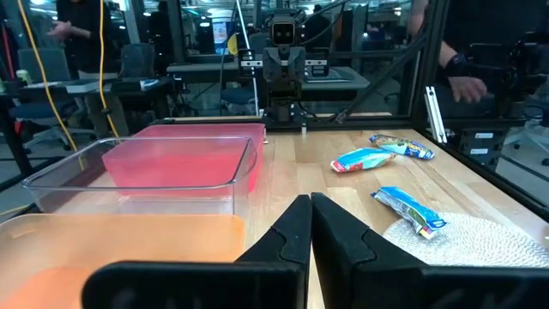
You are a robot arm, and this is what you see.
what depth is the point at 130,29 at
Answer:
I'd estimate 277.8 centimeters.
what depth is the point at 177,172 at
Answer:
I'd estimate 46.0 centimeters.
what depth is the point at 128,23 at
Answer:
I'd estimate 276.1 centimeters.
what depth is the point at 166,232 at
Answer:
I'd estimate 27.3 centimeters.
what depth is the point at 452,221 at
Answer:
I'd estimate 37.4 centimeters.
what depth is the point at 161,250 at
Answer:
I'd estimate 27.8 centimeters.
